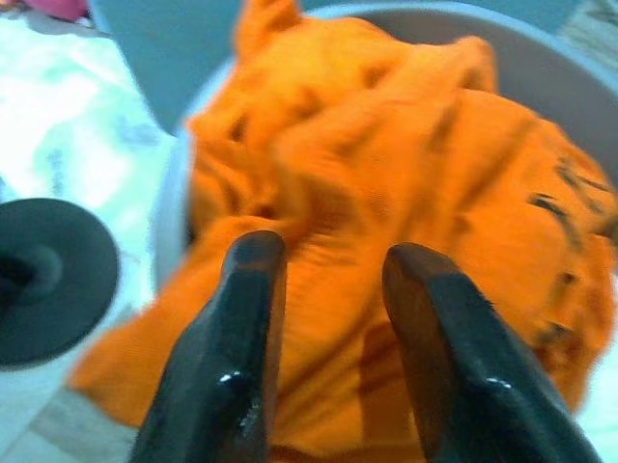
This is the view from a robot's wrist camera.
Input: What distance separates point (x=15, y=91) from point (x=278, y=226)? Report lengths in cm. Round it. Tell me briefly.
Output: Somewhere around 96 cm.
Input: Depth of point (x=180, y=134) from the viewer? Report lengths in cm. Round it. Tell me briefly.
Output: About 19 cm.
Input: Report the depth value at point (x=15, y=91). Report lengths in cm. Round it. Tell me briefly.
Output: 80 cm from the camera.
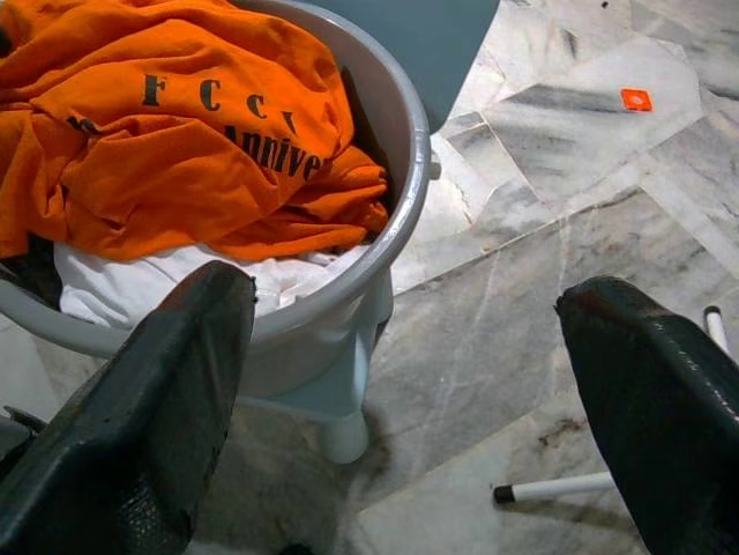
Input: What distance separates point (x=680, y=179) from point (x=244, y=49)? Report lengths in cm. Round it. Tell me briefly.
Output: Somewhere around 106 cm.
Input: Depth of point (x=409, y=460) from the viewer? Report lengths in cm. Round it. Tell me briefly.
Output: About 78 cm.
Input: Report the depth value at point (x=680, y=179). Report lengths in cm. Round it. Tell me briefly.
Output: 105 cm from the camera.
